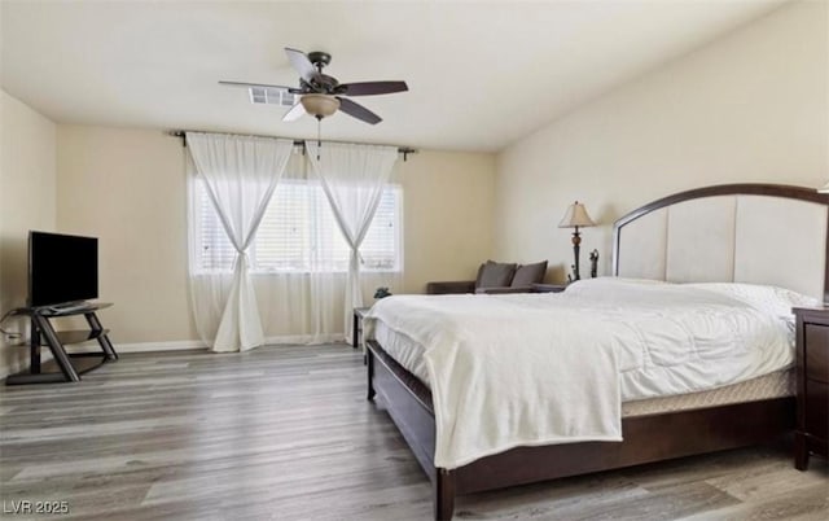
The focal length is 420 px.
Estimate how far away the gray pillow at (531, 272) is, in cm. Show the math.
Edge pixels: (512, 287), (548, 261)
Real size: about 47.0 cm
Size in the image = sqrt((548 - 512)^2 + (287 - 261)^2) = 44 px
Distance = focal length * real size / size in the image = 420 * 47.0 / 44 = 448.6 cm
